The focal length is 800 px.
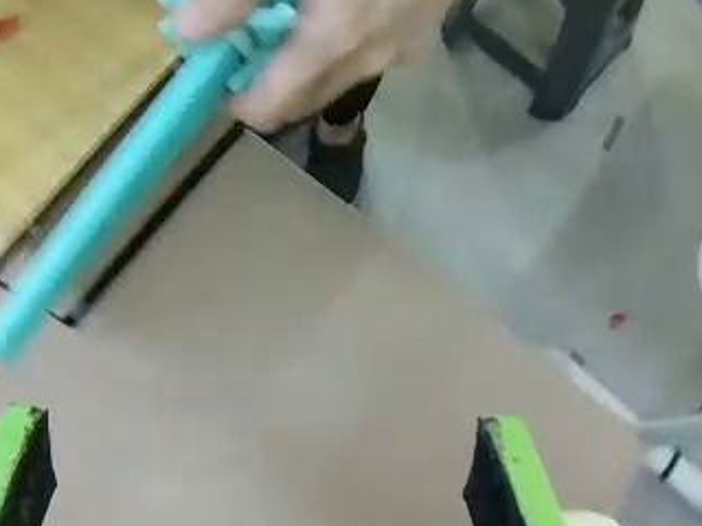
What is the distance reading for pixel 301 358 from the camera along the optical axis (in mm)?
559

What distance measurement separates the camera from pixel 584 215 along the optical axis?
1452mm

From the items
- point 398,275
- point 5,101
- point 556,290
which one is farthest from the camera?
point 556,290

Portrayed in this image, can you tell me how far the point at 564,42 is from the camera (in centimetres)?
131.2

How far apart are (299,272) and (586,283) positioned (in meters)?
0.977

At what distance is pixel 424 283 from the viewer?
0.564m

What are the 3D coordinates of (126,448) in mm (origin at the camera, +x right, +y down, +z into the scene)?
(-158, 136, 554)

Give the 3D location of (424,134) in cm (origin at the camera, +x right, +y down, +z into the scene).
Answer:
(14.3, -24.0, 151.1)

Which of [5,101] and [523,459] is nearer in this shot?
[523,459]

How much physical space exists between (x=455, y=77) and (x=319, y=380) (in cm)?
109.4

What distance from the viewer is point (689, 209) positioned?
56.33 inches

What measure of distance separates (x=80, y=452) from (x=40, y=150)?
236mm

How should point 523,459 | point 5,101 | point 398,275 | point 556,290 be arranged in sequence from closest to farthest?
1. point 523,459
2. point 5,101
3. point 398,275
4. point 556,290

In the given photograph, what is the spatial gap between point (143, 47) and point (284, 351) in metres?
0.231

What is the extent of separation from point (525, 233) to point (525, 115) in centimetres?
23.2

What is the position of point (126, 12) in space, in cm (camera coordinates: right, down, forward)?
(-14.1, -16.1, 48.1)

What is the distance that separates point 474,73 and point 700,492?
89.6 cm

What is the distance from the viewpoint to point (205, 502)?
1.776 ft

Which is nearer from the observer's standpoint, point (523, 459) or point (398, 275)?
point (523, 459)

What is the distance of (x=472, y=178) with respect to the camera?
148.6 centimetres

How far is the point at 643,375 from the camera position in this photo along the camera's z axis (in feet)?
4.553

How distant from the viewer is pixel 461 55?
154.2 centimetres

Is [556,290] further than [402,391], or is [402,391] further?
[556,290]
